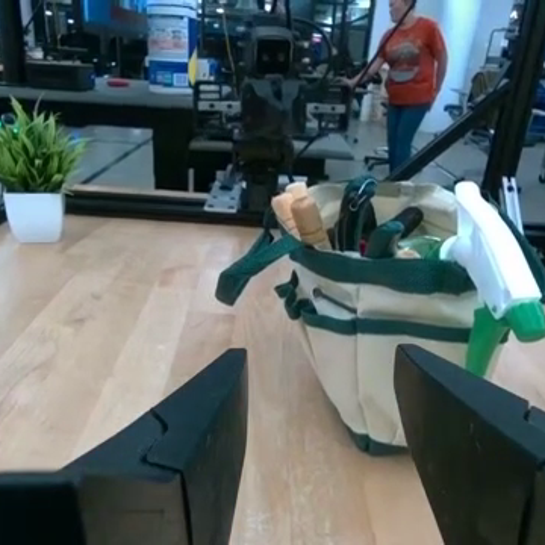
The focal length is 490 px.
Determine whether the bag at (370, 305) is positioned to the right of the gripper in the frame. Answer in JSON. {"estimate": true}
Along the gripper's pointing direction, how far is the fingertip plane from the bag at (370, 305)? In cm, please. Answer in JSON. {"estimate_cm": 16.0}
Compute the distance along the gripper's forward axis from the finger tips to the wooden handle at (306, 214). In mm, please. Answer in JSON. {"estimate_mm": 188}
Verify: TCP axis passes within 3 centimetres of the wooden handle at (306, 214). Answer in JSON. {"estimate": true}
